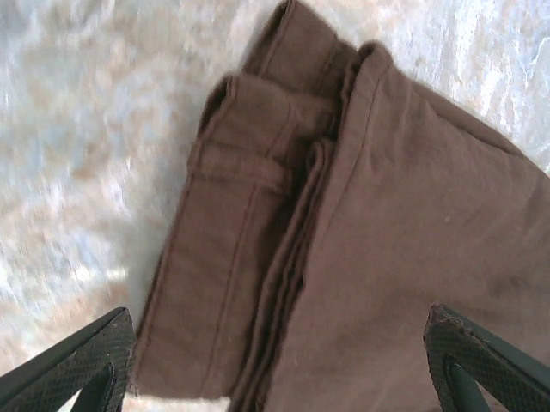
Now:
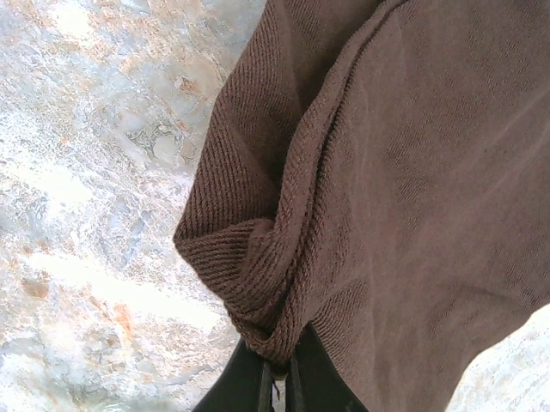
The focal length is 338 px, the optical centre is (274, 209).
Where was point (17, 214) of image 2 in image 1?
out of view
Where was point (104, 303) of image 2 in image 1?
out of view
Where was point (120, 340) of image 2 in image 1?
out of view
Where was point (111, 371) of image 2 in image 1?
out of view
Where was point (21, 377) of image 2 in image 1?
out of view
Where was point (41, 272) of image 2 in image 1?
out of view
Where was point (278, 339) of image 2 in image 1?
on the gripper
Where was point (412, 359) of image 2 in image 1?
out of view
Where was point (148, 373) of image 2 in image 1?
out of view
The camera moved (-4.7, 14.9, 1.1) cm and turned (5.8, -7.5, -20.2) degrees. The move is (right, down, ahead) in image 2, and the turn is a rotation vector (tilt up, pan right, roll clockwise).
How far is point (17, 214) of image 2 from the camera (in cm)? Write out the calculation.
In image 1: out of view, so can't triangulate
Depth by eye ≈ 15.4 cm
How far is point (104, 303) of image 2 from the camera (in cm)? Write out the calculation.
In image 1: out of view, so can't triangulate
Depth by eye ≈ 17.4 cm
